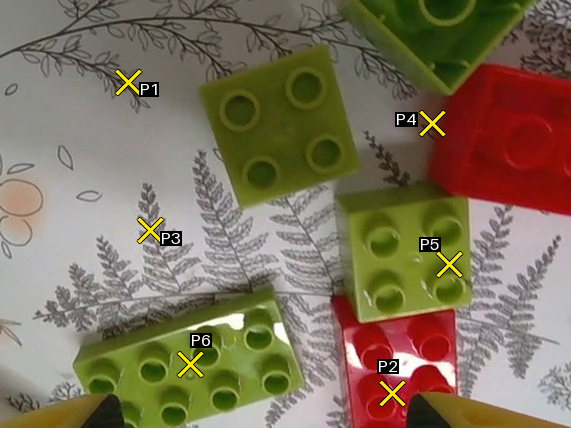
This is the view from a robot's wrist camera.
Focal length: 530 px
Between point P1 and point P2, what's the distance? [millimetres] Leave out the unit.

111

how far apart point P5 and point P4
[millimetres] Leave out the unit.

40

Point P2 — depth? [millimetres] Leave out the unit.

146

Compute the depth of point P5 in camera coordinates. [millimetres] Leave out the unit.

140

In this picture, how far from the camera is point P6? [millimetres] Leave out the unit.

152

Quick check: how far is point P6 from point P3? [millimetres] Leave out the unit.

41

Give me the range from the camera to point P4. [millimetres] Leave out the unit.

149

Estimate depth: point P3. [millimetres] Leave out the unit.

150

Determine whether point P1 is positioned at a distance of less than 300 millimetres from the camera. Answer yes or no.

yes

